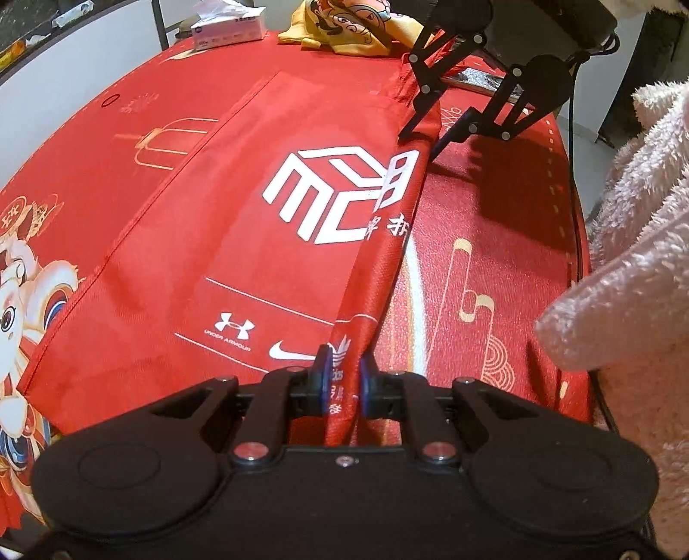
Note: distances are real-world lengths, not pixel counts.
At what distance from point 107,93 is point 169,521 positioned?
67.2cm

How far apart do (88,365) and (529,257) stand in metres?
0.298

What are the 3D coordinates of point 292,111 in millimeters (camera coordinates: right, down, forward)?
(-49, -175, 289)

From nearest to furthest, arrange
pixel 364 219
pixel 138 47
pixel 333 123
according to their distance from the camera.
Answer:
pixel 364 219 < pixel 333 123 < pixel 138 47

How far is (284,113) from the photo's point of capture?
286 millimetres

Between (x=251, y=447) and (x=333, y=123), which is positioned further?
(x=333, y=123)

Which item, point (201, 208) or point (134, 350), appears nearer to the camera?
point (134, 350)

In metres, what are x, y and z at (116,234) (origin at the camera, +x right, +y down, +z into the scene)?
(-0.182, -0.041, 0.213)

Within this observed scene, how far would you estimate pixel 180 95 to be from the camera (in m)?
0.344

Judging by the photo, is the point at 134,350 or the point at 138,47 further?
the point at 138,47

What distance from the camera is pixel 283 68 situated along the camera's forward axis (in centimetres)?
36.6

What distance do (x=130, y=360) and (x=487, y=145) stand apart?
331 mm

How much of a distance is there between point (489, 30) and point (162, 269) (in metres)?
0.279

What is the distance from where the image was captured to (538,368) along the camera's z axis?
0.155 m

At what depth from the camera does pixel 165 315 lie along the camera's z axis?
0.562 feet

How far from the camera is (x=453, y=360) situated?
159 mm

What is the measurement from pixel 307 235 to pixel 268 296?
0.156ft

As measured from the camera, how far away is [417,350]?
162mm

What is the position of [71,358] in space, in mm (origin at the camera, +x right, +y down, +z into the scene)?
(-178, 48, 154)

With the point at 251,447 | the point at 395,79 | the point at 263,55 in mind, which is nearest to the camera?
the point at 251,447

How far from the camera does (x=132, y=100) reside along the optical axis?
36.0cm

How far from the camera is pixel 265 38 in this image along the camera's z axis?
46.4 cm

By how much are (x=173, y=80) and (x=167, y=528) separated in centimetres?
55.5
